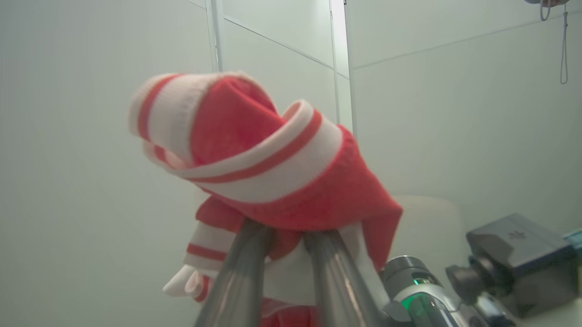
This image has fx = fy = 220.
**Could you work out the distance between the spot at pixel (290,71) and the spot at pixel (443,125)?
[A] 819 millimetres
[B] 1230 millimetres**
A

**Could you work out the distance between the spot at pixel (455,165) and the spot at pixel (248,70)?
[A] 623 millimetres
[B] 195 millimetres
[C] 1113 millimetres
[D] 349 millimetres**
C

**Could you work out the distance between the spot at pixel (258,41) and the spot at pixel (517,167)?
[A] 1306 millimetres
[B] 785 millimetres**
A

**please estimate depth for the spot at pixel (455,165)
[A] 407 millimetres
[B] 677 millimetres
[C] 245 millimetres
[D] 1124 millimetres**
D

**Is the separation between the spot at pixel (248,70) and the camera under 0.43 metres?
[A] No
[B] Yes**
A

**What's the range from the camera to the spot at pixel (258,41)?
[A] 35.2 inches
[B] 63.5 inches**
A

